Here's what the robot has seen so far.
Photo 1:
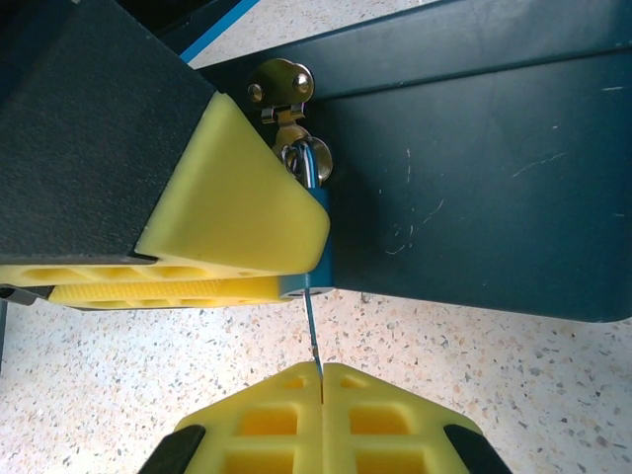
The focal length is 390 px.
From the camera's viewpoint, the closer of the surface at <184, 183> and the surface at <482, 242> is the surface at <184, 183>.
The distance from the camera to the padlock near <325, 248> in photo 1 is 0.09 metres.
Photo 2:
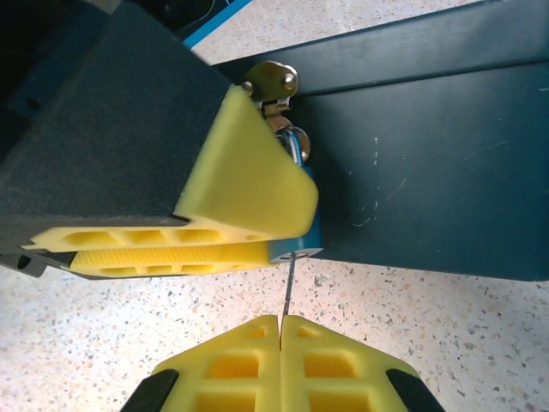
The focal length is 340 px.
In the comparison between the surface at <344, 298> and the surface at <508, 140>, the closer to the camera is the surface at <508, 140>.
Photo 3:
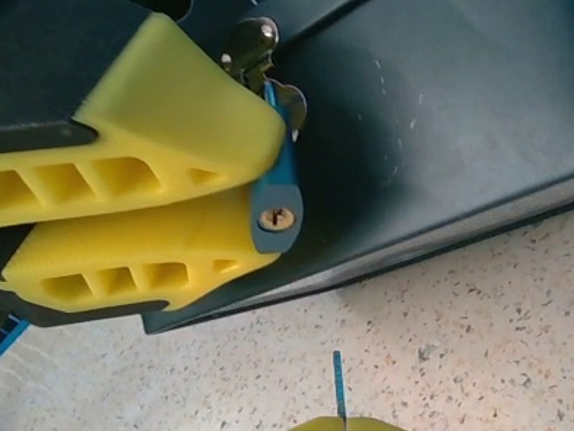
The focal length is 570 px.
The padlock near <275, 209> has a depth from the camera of 0.13 metres.
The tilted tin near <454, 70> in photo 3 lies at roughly 0.12 metres from the camera.
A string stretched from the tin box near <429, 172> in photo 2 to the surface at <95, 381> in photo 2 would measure 0.25 metres.
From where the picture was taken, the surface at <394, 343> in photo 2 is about 0.17 metres away.
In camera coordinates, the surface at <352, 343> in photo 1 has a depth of 0.20 metres.
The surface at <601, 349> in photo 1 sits 0.15 metres from the camera.
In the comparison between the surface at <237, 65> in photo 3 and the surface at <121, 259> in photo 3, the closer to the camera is the surface at <121, 259> in photo 3.
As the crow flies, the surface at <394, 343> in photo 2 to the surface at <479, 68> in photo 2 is 0.13 metres.
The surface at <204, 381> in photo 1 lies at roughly 0.23 metres from the camera.
